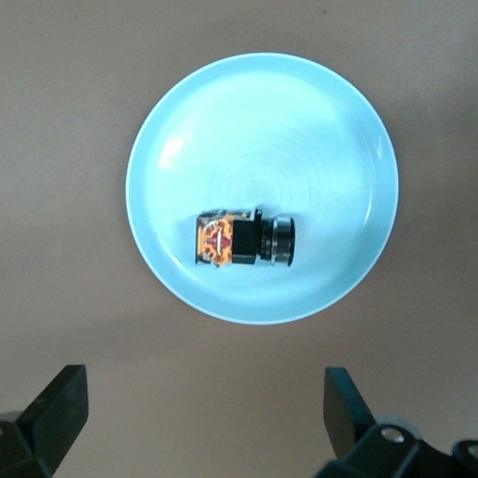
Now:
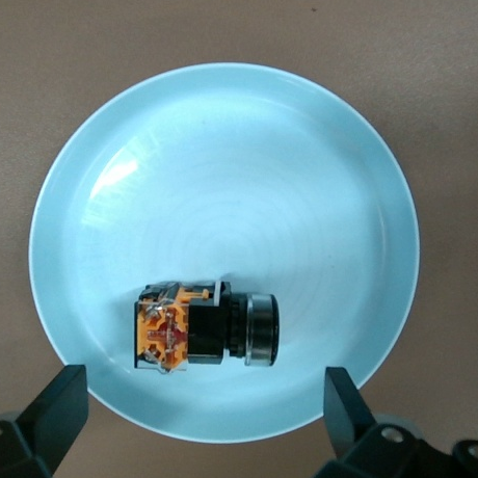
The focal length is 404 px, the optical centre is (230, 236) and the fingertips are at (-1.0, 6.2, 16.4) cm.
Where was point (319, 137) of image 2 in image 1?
[328, 106]
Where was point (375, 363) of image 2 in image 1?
[365, 269]
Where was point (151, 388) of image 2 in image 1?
[205, 281]
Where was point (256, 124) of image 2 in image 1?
[282, 96]
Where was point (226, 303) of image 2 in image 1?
[258, 219]
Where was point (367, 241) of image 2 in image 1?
[362, 183]
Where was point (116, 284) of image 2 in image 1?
[182, 210]
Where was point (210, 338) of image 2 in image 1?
[247, 243]
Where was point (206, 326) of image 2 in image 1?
[245, 235]
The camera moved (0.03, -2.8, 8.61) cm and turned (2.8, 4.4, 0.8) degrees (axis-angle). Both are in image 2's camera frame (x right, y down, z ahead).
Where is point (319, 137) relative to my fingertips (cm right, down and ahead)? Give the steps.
In image 1: (328, 106)
Lens distortion: small
Without the rotation = (328, 106) rotated by (-2.8, -4.4, -0.8) degrees = (293, 128)
Shift in x = 293 - 319 = -26 px
Pixels from centre = 293 - 230 = 63 px
Depth = (focal length × move right - pixels from centre × move ahead) / shift = (404 × 0.03 - 63 × 8.61) / (-26) = (12.12 - 542.43) / (-26) = -530.31 / (-26) = 20.4 cm
Right of the camera = (x - centre x) × depth / focal length = (319 - 230) × 20.4 / 404 = 4.5 cm
Down from the camera = (y - centre y) × depth / focal length = (137 - 236) × 20.4 / 404 = -5.0 cm
From the fingertips = (right, down, depth) - fingertips = (4.5, -5.0, 20.4) - (-1.0, 6.2, 16.4) = (5.5, -11.2, 4.0) cm
If I closed now, would that point be between the fingertips? no
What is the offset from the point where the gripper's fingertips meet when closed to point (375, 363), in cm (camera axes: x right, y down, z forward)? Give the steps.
In image 1: (365, 269)
Lens distortion: small
Without the rotation = (365, 269) rotated by (-2.8, -4.4, -0.8) degrees = (332, 286)
Shift in y = 286 - 363 = -77 px
Pixels from centre = 286 - 236 = 50 px
Depth = (focal length × move down - pixels from centre × move ahead) / shift = (404 × (-2.8) - 50 × 8.61) / (-77) = (-1131.2 - 430.5) / (-77) = -1561.7 / (-77) = 20.3 cm
Right of the camera = (x - centre x) × depth / focal length = (375 - 230) × 20.3 / 404 = 7.3 cm
Down from the camera = (y - centre y) × depth / focal length = (363 - 236) × 20.3 / 404 = 6.4 cm
From the fingertips = (right, down, depth) - fingertips = (7.3, 6.4, 20.3) - (-1.0, 6.2, 16.4) = (8.3, 0.2, 3.9) cm
If I closed now, would that point be between the fingertips? no
